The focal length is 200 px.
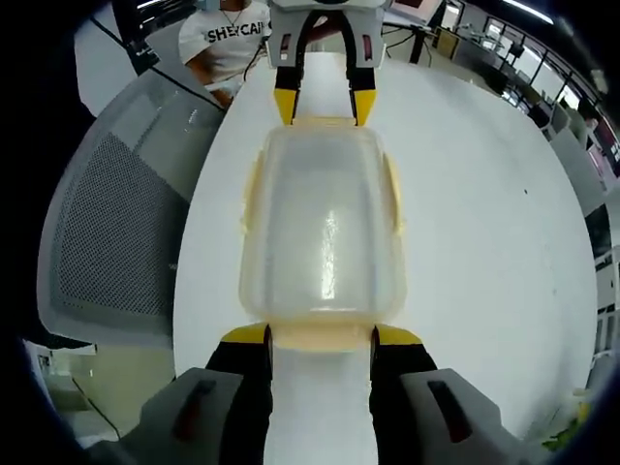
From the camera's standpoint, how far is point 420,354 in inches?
2.76

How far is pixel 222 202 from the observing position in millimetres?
233

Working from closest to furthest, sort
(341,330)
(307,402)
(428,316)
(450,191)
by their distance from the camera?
(341,330)
(307,402)
(428,316)
(450,191)

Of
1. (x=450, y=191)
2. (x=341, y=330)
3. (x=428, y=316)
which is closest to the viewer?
(x=341, y=330)

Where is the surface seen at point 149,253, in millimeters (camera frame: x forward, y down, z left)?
(192, 22, 209)

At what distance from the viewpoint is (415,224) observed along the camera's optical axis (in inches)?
8.65

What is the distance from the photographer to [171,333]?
179mm

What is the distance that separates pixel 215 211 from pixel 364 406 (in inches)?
10.88

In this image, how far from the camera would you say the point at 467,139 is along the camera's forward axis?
0.284 metres

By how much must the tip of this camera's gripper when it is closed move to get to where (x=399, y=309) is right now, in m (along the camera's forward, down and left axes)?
(0.058, 0.019, -0.071)

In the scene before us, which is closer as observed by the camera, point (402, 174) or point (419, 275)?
point (419, 275)

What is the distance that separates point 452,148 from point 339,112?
202 millimetres

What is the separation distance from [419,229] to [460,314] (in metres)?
0.113

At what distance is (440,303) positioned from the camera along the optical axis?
18.6cm

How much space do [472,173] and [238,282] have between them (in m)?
0.367

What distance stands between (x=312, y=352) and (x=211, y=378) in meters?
0.139

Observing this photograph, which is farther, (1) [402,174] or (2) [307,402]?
(1) [402,174]

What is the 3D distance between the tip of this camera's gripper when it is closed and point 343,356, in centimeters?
7.5

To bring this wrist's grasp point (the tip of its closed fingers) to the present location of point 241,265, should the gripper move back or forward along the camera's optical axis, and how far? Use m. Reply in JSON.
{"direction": "forward", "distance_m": 0.073}

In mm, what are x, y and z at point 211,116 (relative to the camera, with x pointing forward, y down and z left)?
(319, -237, 211)

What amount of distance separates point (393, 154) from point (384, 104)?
0.458 ft

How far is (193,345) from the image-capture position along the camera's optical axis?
6.74 inches

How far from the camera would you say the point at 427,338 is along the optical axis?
0.173m

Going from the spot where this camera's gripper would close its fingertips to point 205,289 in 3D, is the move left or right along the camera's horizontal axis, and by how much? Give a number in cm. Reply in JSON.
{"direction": "left", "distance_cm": 13.3}

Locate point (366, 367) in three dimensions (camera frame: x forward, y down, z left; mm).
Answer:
(165, 128, -48)

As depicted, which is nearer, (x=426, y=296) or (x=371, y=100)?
(x=371, y=100)

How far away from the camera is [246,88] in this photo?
34.4 centimetres
